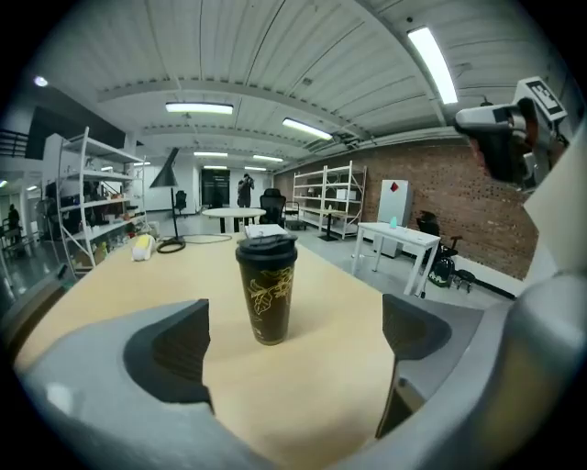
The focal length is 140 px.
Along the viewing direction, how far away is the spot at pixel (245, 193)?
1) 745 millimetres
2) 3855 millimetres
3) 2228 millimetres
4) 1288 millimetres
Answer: 2
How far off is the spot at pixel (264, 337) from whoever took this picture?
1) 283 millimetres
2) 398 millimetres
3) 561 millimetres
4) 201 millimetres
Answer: 4
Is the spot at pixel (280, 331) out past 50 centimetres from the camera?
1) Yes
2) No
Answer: 2
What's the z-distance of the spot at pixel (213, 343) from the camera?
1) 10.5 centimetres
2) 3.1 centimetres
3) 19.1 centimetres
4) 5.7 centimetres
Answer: 3
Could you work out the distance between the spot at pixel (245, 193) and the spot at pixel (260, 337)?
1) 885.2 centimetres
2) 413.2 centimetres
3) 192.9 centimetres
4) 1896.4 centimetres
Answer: 2
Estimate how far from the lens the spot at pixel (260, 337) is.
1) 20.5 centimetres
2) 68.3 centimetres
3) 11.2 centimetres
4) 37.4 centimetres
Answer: 1
